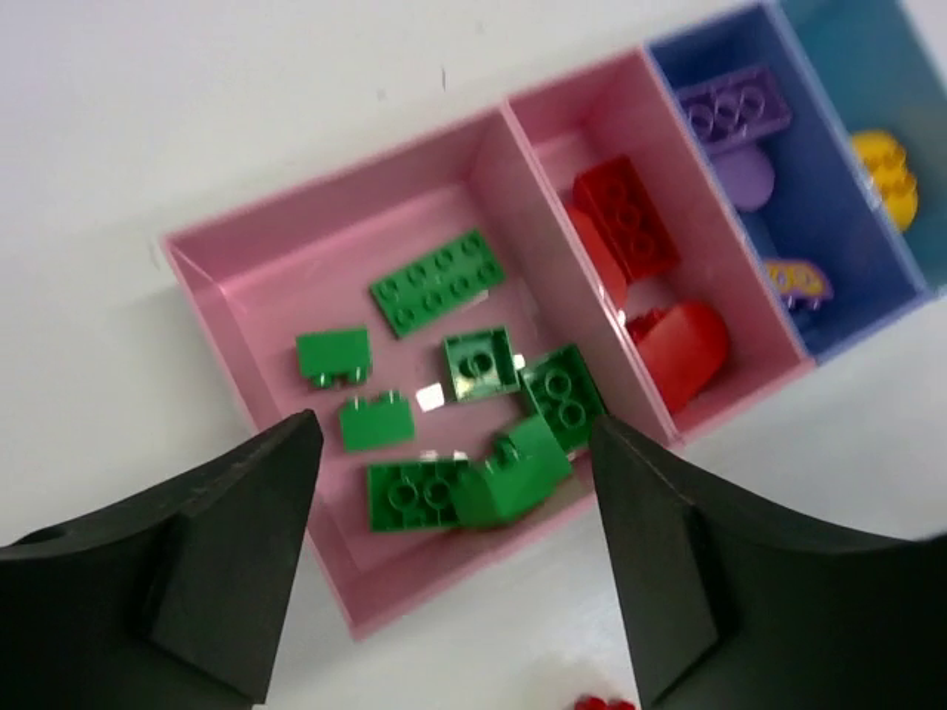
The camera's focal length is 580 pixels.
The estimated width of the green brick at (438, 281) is 3.0 centimeters.
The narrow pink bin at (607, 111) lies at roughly 30.0 centimeters from the camera.
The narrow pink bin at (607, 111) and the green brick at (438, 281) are 12.5 centimeters apart.
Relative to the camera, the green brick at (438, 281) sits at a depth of 29.2 centimeters.
